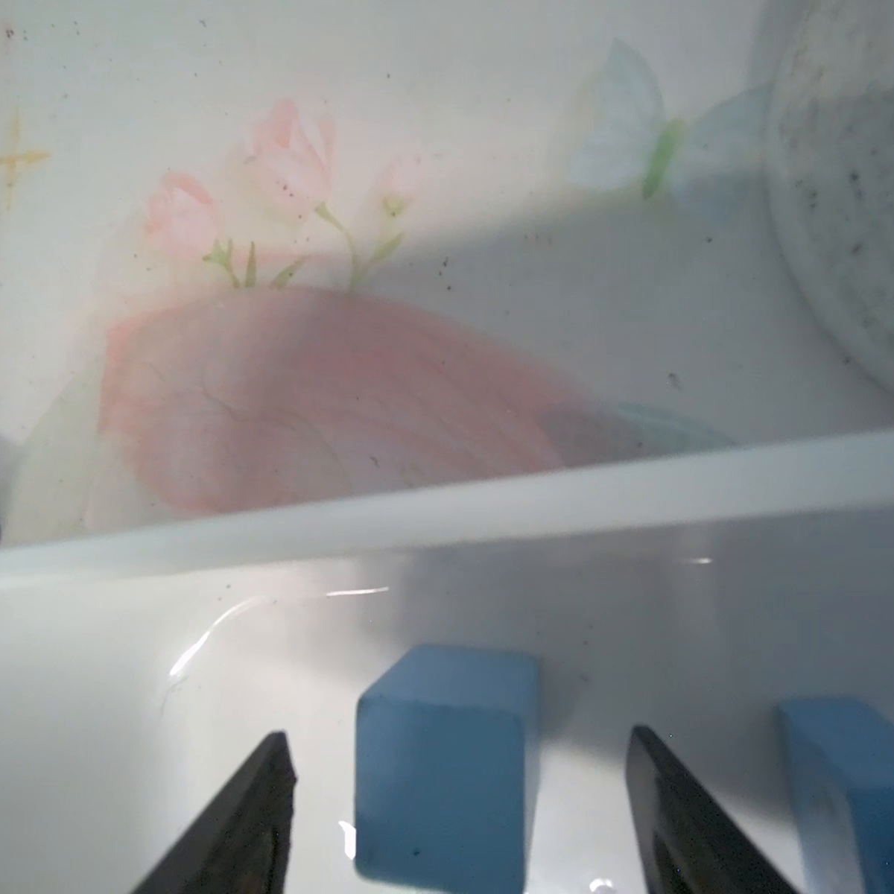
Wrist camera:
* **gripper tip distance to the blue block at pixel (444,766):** 13 mm.
